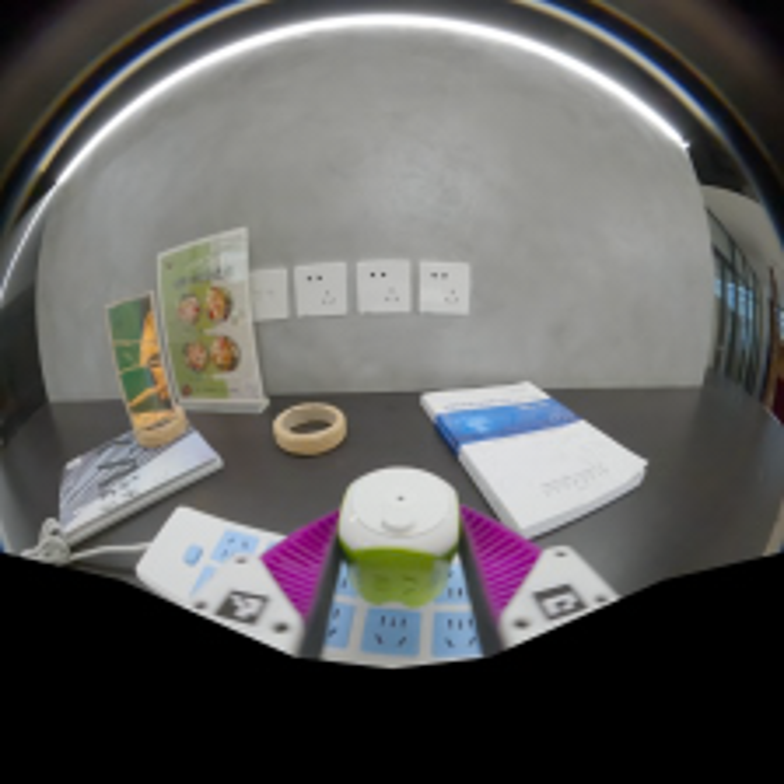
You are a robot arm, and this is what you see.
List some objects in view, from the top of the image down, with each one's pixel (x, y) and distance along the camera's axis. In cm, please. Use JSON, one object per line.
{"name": "white wall socket", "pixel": [383, 288], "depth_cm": 48.6}
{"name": "white wall socket", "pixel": [446, 288], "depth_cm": 48.9}
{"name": "white wall socket", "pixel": [316, 288], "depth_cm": 48.1}
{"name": "white wall socket", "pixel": [267, 288], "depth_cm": 47.6}
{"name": "wooden card stand", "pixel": [152, 432], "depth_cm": 34.9}
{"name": "beige tape roll", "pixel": [330, 439], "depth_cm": 38.2}
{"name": "white and blue book", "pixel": [537, 463], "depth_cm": 31.8}
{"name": "white power strip", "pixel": [183, 558], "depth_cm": 17.0}

